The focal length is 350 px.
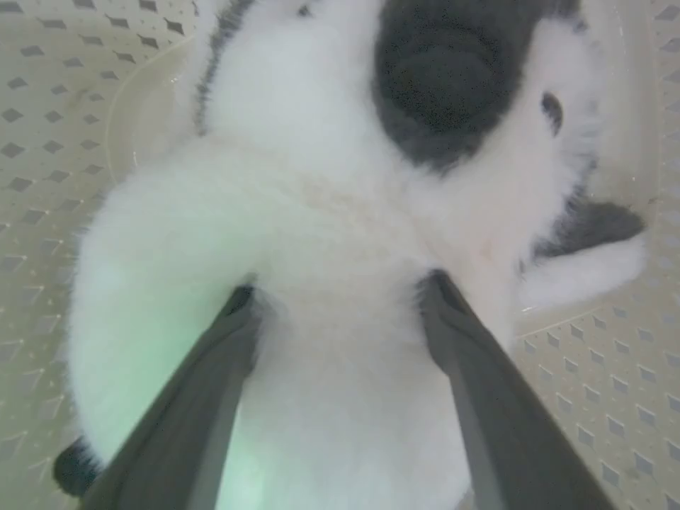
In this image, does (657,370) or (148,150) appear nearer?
(657,370)

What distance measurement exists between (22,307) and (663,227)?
10.38 inches

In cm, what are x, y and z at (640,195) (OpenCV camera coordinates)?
(13.7, -2.7, 14.8)

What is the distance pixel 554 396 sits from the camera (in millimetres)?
154

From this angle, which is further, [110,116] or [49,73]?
[110,116]

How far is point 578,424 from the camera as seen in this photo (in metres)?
0.140

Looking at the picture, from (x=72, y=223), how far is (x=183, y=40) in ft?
0.310

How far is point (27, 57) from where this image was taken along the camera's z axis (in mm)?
118

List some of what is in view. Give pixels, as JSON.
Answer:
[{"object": "plush toy", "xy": [329, 213]}]

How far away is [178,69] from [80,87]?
0.041 m

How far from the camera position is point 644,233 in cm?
14.9

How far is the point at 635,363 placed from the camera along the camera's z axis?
5.55 inches

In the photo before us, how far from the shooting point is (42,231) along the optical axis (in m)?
0.139

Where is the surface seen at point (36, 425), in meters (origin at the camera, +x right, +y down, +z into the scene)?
(-0.109, 0.061, 0.125)

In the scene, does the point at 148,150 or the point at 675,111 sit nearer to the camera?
the point at 675,111

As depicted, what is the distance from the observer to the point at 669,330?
137 millimetres

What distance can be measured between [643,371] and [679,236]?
6.0 cm

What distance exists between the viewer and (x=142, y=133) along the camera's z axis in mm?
170
